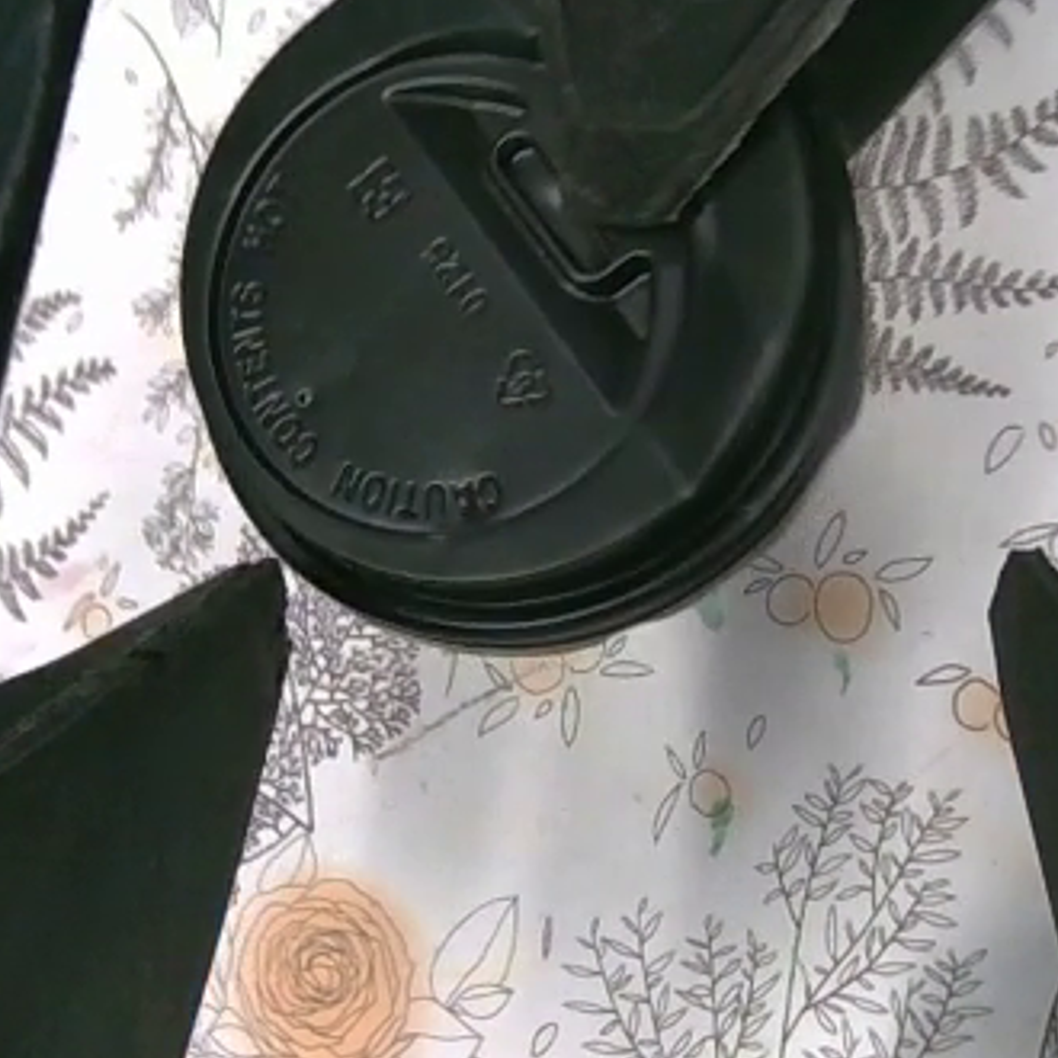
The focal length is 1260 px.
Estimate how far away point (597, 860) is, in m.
0.240
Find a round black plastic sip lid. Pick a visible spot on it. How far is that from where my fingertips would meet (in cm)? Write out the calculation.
Where the fingertips would meet: pixel (640, 593), depth ≈ 14.9 cm
Round black plastic sip lid: pixel (511, 424), depth ≈ 14.2 cm
Forward = object depth - fingertip depth = 14.2 - 14.9 = -0.7 cm
Right of the fingertips ≈ -1.4 cm
Down from the fingertips ≈ -2.0 cm
Straight-line distance = sqrt(forward^2 + right^2 + down^2) = sqrt((-0.7)^2 + (-1.4)^2 + (-2.0)^2) = 2.5 cm
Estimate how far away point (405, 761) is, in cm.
25.2
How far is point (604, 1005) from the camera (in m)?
0.236
